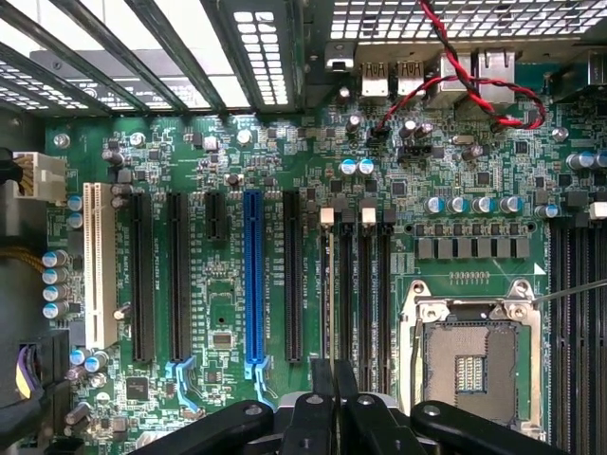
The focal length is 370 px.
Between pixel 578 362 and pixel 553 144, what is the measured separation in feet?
0.386

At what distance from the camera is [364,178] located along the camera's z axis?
0.203m

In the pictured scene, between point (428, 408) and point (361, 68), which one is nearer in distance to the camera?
point (428, 408)

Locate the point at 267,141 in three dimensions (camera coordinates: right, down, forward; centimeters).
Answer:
(-1.9, -4.9, 20.3)

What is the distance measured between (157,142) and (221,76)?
0.067m

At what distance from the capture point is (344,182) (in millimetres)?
203

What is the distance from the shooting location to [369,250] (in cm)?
20.1

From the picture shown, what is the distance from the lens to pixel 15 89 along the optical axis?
0.164m

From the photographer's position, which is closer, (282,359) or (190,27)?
(190,27)

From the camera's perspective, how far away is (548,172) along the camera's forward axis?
201mm

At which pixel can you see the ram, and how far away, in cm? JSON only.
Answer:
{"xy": [329, 295], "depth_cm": 19.8}

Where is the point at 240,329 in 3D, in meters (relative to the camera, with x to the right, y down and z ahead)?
(-0.034, 0.053, 0.204)

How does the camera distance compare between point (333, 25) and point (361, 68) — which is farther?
point (361, 68)

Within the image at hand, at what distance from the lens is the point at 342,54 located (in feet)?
0.566

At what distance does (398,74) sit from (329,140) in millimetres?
48

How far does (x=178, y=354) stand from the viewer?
0.649ft

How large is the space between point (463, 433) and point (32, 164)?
0.209 m

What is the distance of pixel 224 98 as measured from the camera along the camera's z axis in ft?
0.601
